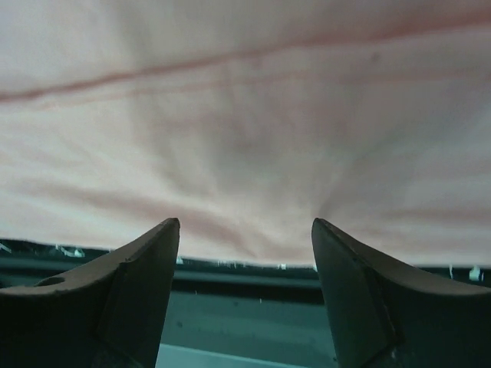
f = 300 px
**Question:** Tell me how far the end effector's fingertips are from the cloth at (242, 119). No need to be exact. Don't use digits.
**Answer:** fifty-two millimetres

